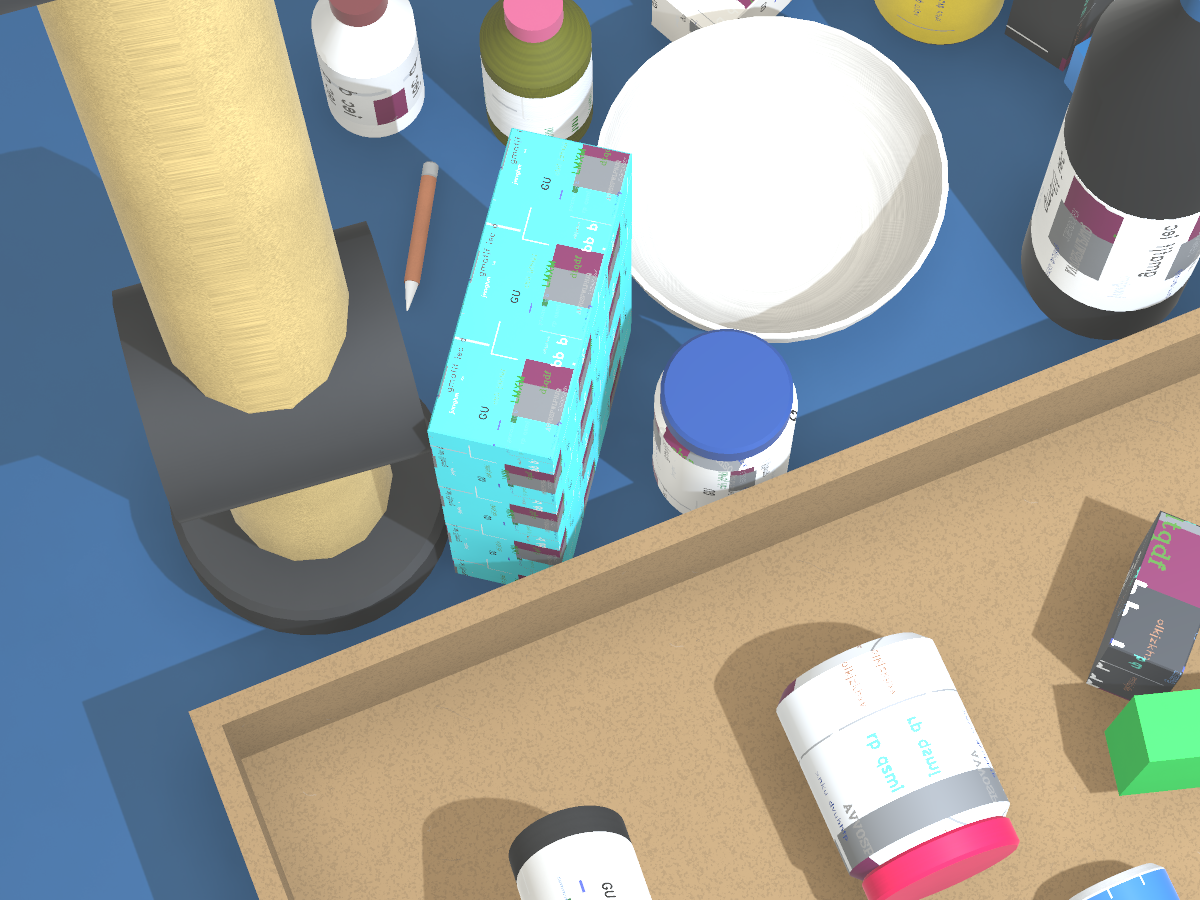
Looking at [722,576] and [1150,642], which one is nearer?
[1150,642]

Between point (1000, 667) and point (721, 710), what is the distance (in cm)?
14.3

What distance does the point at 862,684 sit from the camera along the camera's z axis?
4.362ft

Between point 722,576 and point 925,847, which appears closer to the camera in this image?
point 925,847

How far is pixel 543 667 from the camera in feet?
4.659

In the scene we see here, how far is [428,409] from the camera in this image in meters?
1.470

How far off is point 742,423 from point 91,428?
0.355 metres

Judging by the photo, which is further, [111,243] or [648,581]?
[111,243]

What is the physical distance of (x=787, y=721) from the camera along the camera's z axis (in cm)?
135.7

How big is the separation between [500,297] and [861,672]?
254 millimetres

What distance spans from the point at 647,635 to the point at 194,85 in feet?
1.634

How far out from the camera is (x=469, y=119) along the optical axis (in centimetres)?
152.5

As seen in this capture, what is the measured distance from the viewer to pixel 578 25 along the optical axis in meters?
1.441

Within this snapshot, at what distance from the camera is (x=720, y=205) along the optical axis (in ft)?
4.930

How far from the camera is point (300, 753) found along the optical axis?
1.406 meters

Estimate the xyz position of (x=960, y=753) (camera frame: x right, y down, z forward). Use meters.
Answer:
(0.170, 0.143, 1.326)

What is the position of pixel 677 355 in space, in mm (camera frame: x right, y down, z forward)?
(38, -46, 1360)
